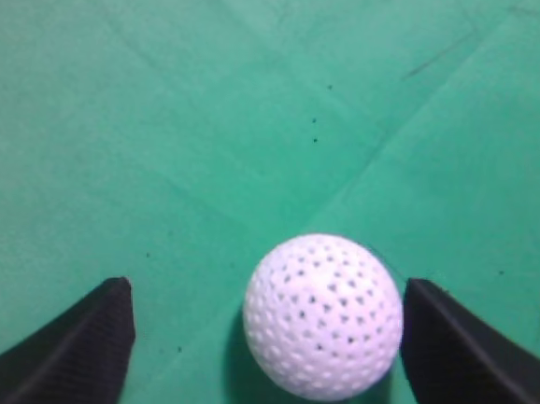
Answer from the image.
* **required jaw opening for the ball:** 3.7 cm
* **the ball camera range:** 10.1 cm
